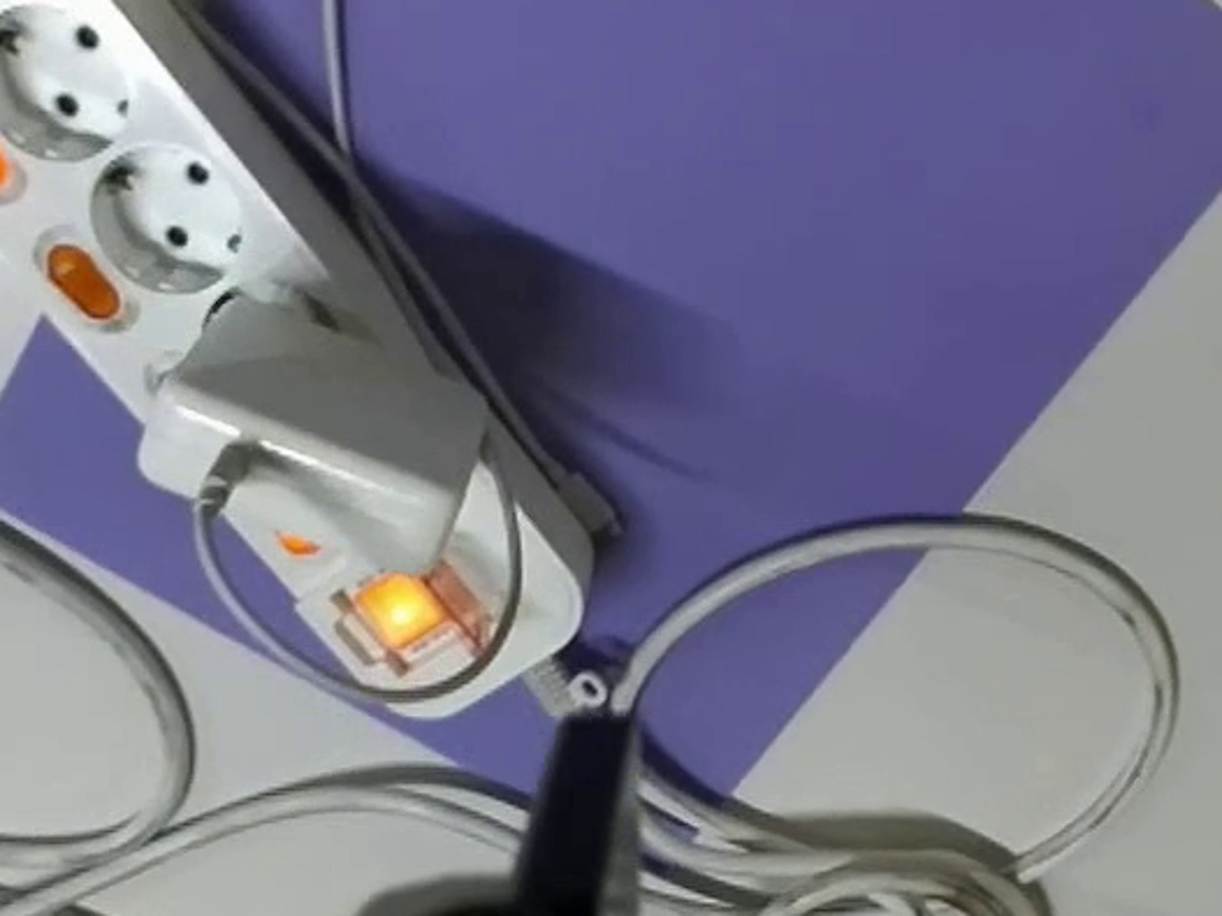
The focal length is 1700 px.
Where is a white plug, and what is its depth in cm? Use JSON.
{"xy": [307, 432], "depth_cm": 39.5}
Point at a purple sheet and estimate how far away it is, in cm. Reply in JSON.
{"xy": [812, 119], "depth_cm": 47.4}
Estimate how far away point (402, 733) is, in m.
0.564
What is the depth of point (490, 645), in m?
0.490
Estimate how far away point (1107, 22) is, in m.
0.464
